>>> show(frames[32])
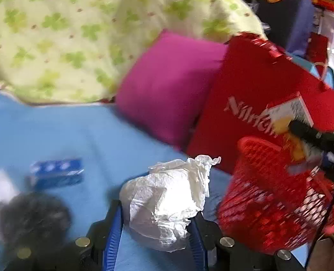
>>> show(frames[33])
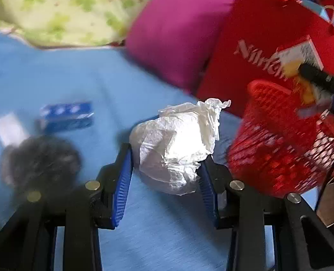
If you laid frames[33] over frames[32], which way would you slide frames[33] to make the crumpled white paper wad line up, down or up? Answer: Down.
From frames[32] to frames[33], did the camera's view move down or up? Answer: Down.
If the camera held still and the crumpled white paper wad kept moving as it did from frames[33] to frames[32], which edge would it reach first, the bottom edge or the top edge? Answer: The bottom edge.
